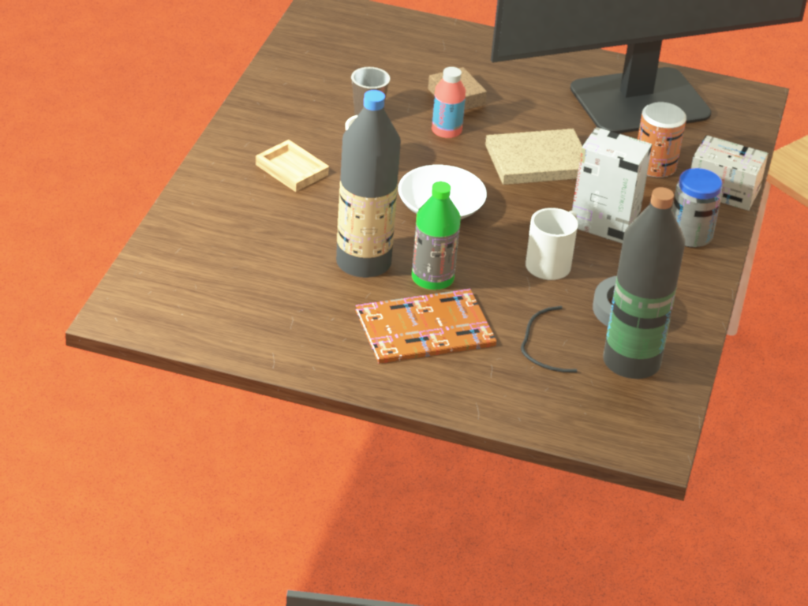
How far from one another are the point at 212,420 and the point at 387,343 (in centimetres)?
116.3

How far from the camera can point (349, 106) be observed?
11.040ft

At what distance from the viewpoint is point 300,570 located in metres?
3.649

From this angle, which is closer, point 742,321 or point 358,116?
point 358,116

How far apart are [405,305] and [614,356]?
0.333 metres

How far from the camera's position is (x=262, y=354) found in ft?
9.323

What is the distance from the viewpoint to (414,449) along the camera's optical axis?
12.877ft

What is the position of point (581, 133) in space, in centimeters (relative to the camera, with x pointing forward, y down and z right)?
(334.7, -29.6, 31.0)

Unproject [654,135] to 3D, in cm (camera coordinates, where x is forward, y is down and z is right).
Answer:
(320.3, -28.1, 42.0)

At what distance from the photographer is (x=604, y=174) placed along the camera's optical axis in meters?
3.046

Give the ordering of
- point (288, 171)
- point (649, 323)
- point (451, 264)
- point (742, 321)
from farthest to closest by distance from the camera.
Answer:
point (742, 321) → point (288, 171) → point (451, 264) → point (649, 323)

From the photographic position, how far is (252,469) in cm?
385.1

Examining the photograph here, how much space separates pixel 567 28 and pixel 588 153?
0.332 metres

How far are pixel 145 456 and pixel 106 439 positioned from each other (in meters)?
0.095

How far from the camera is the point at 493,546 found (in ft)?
12.235

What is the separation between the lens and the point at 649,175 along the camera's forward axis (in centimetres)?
325.4
